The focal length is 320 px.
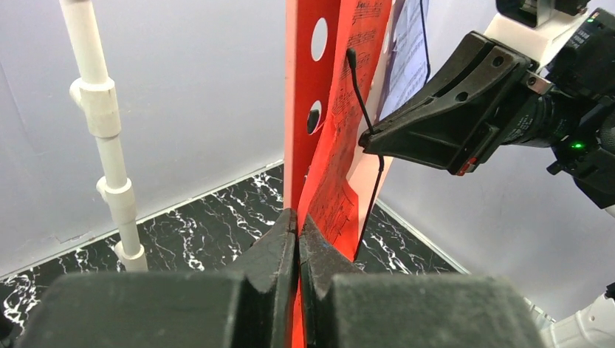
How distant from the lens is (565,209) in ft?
2.24

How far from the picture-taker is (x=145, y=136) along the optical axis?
68.6cm

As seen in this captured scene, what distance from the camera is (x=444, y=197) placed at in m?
0.88

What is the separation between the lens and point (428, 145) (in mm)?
267

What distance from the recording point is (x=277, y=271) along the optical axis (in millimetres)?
79

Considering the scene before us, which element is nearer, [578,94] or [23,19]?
[578,94]

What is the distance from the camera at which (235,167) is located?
3.075 feet

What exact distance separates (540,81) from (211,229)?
72.9 centimetres

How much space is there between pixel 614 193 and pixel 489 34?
7.56 inches

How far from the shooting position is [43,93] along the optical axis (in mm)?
515

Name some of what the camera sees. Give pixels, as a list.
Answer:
- paper (330, 190)

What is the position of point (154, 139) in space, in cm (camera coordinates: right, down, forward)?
(-34.1, -7.7, 70.5)

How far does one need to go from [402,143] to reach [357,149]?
1.68 inches

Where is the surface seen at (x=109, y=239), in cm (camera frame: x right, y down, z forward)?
(-45.8, 15.0, 72.2)

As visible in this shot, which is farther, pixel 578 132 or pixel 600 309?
pixel 600 309

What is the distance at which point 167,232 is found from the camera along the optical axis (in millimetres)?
767

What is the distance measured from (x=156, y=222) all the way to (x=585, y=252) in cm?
97.4

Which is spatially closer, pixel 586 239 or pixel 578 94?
pixel 578 94
